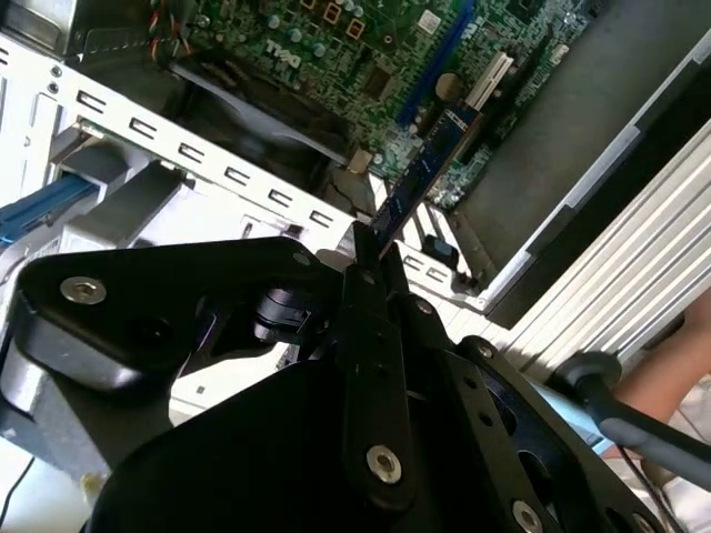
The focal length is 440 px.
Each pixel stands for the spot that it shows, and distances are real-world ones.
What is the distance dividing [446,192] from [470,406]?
31.4cm

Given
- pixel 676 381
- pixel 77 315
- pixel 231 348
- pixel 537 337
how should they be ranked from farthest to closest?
pixel 676 381 → pixel 537 337 → pixel 231 348 → pixel 77 315

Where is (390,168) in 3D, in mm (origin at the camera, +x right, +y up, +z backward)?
(30, 81, -365)

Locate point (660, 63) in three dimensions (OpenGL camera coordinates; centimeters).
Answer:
(16.6, 11.0, -23.7)

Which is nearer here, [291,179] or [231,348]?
[231,348]

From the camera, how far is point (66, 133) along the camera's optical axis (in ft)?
0.845

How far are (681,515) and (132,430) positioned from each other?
0.724 m

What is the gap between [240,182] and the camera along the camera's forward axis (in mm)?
205

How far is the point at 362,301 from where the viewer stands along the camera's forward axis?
10.7cm

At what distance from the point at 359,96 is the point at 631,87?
179 mm

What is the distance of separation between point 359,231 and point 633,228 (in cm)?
37.2

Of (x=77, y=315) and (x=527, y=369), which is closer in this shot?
(x=77, y=315)

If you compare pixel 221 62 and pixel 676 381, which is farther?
pixel 676 381

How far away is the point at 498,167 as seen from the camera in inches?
13.86

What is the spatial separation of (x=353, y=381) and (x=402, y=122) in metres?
0.303

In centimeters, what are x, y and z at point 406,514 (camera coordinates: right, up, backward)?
(0.7, -3.6, -6.2)

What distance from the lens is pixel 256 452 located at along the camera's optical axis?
0.211 feet

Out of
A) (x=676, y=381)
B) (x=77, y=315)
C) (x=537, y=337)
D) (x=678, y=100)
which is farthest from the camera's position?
(x=676, y=381)

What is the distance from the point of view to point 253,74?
0.270 metres

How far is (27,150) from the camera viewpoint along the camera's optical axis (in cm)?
24.2

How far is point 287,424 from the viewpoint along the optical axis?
71 millimetres

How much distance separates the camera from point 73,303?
0.226 feet
